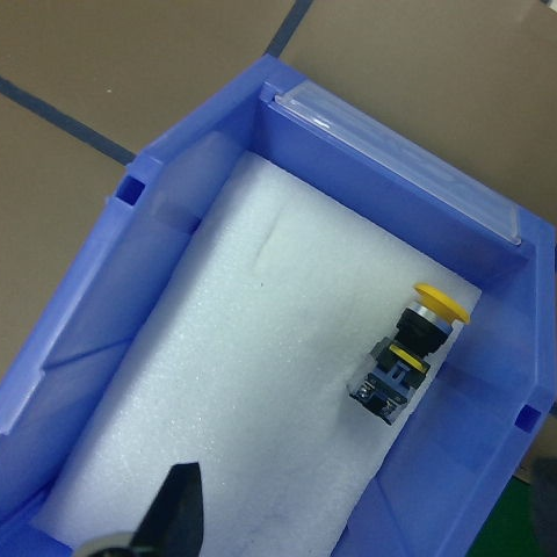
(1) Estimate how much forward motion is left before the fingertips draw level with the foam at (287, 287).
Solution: ~6.8 in.
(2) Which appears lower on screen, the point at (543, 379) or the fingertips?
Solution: The fingertips.
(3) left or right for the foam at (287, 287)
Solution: Left.
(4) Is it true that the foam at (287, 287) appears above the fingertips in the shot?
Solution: Yes.
